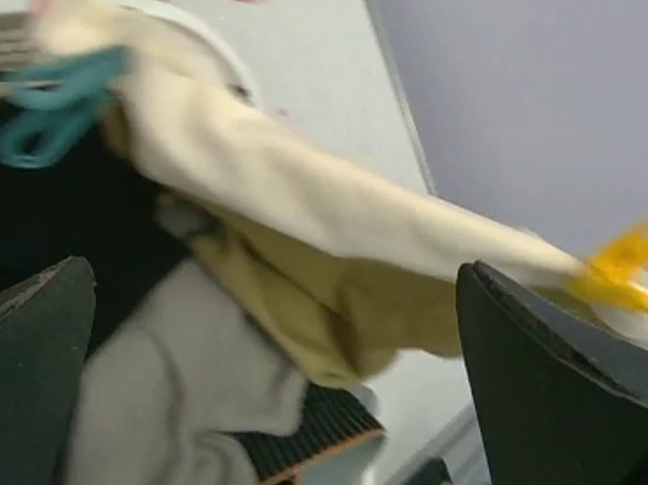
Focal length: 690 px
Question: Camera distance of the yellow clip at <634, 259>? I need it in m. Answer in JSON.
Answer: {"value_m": 0.246}

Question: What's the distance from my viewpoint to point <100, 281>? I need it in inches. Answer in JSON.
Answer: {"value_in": 11.2}

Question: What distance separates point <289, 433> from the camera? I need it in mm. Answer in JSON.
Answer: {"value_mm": 351}

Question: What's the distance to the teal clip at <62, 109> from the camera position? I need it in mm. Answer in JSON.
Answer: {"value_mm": 222}

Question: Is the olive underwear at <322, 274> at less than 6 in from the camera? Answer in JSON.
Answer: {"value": false}

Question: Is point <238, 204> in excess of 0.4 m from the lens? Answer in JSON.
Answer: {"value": false}

